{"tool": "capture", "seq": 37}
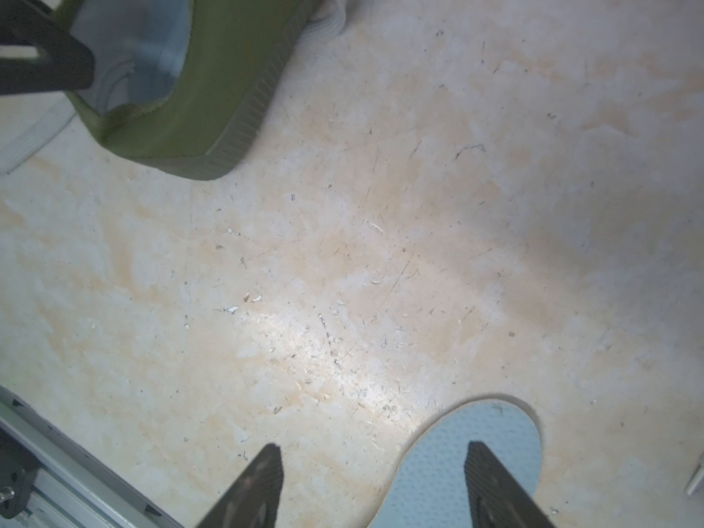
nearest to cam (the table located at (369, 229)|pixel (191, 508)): the table located at (369, 229)
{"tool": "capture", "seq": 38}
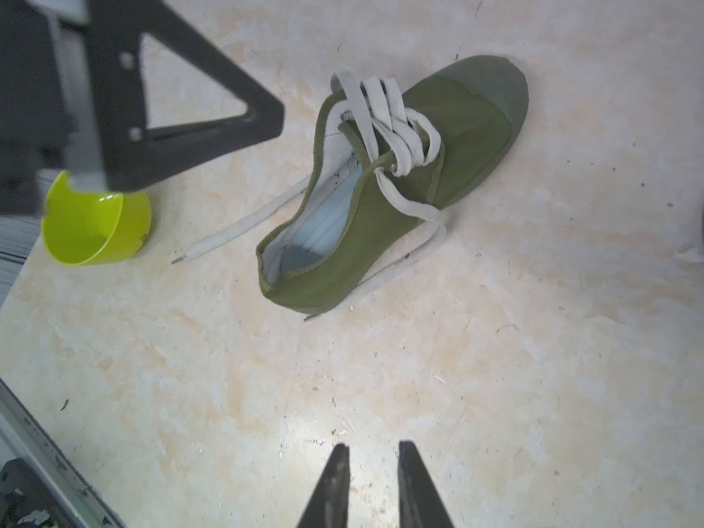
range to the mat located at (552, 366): 21.3 centimeters
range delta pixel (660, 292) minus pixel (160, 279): -15.4 centimeters
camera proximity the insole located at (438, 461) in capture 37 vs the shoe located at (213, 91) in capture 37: the shoe
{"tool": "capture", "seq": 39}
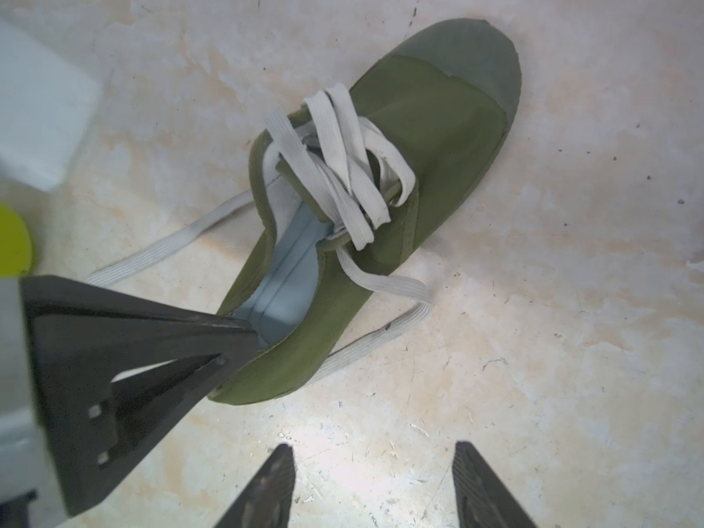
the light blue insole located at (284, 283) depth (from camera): 15.8 centimeters
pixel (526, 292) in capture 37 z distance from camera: 16.5 centimeters
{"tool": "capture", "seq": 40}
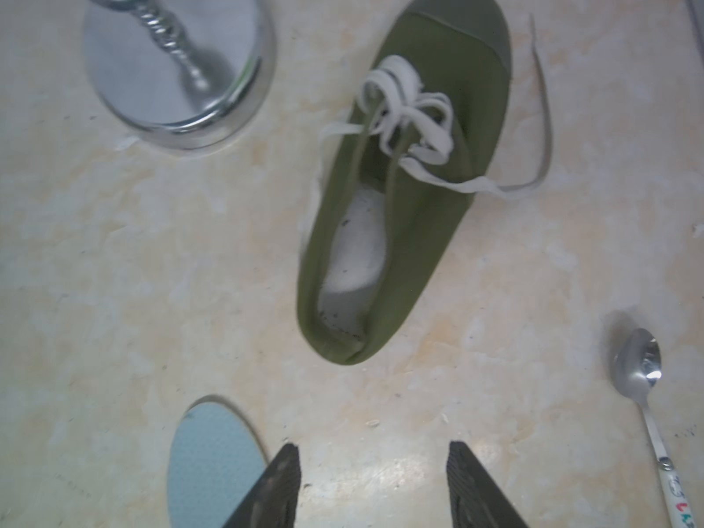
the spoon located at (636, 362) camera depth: 19.3 centimeters
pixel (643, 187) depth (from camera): 21.2 centimeters
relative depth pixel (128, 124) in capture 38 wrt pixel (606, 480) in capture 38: -8.5 centimeters
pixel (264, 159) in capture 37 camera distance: 20.1 centimeters
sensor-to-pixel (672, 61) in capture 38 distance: 21.9 centimeters
